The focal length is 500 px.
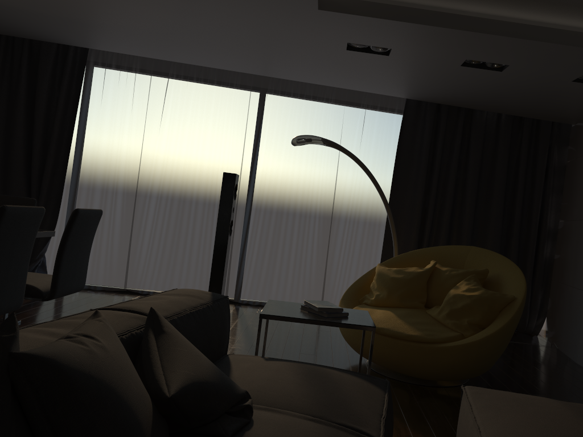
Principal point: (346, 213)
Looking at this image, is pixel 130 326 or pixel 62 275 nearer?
pixel 130 326

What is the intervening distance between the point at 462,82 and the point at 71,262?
3.53 metres

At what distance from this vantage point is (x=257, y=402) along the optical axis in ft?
5.62

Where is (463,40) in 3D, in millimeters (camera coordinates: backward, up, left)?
(-3659, 1264, -857)

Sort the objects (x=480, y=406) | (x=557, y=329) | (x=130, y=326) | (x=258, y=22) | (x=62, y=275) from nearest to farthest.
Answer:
1. (x=130, y=326)
2. (x=480, y=406)
3. (x=62, y=275)
4. (x=258, y=22)
5. (x=557, y=329)

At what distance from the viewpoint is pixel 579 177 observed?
535cm

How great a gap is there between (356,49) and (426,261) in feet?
6.33

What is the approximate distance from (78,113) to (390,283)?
3.88 metres

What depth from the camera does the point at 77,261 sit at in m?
3.17

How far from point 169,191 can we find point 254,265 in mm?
1260

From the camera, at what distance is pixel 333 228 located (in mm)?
5859

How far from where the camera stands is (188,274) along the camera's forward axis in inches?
220

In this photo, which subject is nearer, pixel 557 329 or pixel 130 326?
pixel 130 326

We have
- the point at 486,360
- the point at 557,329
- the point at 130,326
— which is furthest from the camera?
the point at 557,329

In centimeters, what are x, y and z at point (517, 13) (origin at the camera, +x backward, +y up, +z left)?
(-354, 141, -121)

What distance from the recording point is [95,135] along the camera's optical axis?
552 cm

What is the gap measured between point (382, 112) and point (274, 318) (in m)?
3.86

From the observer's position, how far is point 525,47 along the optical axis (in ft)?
12.0

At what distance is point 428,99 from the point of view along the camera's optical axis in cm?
539

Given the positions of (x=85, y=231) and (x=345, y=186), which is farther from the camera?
(x=345, y=186)

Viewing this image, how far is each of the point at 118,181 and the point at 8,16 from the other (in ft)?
5.95

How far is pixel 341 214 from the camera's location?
19.3 ft

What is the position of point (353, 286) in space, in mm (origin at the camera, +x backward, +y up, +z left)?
(-4383, -639, -58)
